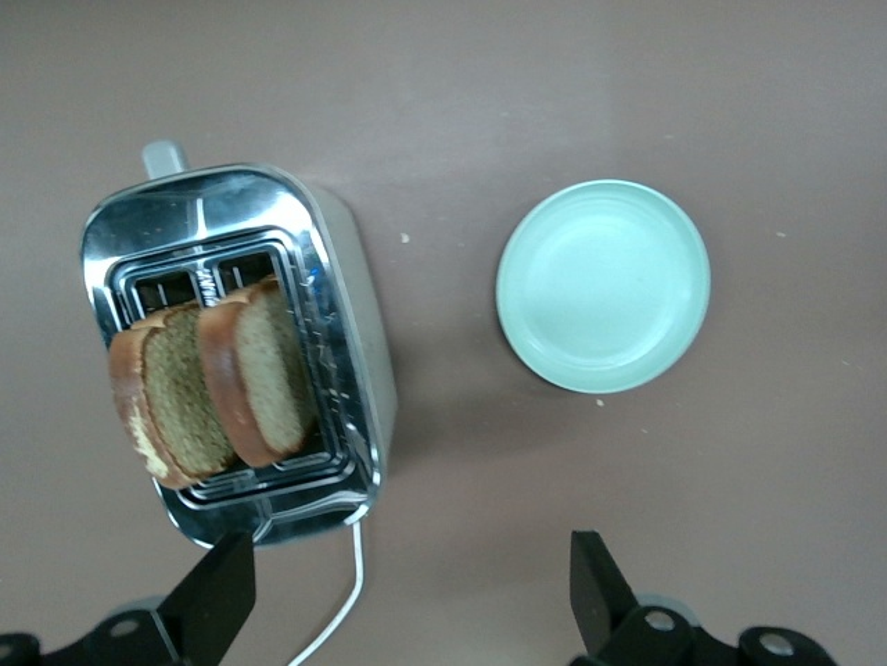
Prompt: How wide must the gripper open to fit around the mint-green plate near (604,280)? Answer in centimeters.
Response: Approximately 19.7 centimeters

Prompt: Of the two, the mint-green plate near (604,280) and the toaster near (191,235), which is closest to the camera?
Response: The toaster

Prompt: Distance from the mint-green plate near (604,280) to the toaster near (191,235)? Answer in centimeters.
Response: Approximately 36.0 centimeters

